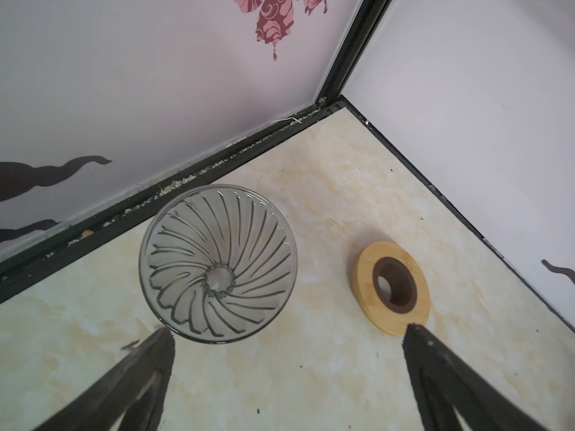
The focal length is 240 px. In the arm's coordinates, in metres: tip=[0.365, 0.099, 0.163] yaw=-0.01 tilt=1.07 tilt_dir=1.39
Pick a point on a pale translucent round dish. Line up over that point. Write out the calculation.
Pale translucent round dish: at (234, 264)
Where the gripper would land: (233, 360)
Gap right in the picture ≈ -0.011 m
Gap up in the picture ≈ 0.074 m
Picture right, in the arm's axes = (cos(yaw), sin(yaw)) = (cos(-0.01), sin(-0.01)) = (1.000, -0.010)
Picture up, in the arm's axes = (-sin(yaw), cos(yaw)) = (0.010, 1.000)
Move = gap right × picture right + gap up × picture up = -0.011 × (1.000, -0.010) + 0.074 × (0.010, 1.000) = (-0.010, 0.074) m
Target = tip + move = (0.365, 0.099) + (-0.010, 0.074) = (0.355, 0.173) m
Length of the move = √((-0.010)² + 0.074²) = 0.075 m
Lined up already (within 0.02 m)? 0.075 ≥ 0.02, so no
